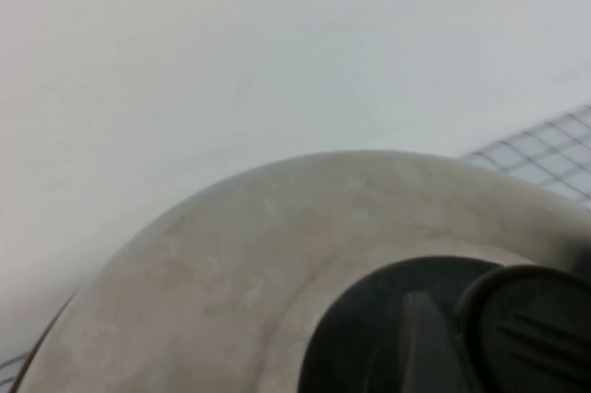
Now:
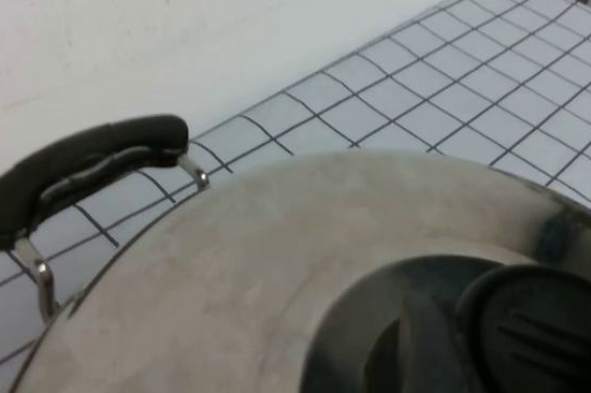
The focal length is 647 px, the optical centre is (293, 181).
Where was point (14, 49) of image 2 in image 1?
[276, 144]
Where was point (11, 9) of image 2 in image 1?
[279, 121]
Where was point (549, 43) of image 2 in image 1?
out of view
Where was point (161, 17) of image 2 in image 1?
[354, 126]
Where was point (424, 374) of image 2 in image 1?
on the gripper
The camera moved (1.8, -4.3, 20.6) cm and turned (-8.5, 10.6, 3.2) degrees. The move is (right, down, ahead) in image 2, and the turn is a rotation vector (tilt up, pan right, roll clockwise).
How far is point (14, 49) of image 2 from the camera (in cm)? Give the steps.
In image 1: (276, 144)
Lens distortion: small
Without the rotation = (276, 144) rotated by (8.5, -10.6, -3.2) degrees = (148, 48)
Parallax in x = 148 - 14 = 134 px
Pixels from centre = 148 - 293 = -145 px
Depth = (focal length * move right - pixels from centre * move ahead) / parallax = (647 * 1.8 - (-145) * 20.6) / 134 = (1164.6 - (-2987)) / 134 = 4151.6 / 134 = 31.0 cm
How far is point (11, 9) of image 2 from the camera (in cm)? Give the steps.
In image 1: (279, 121)
Lens distortion: small
Without the rotation = (279, 121) rotated by (8.5, -10.6, -3.2) degrees = (149, 24)
Parallax in x = 149 - 11 = 138 px
Pixels from centre = 149 - 293 = -144 px
Depth = (focal length * move right - pixels from centre * move ahead) / parallax = (647 * 1.8 - (-144) * 20.6) / 138 = (1164.6 - (-2966.4)) / 138 = 4131 / 138 = 29.9 cm
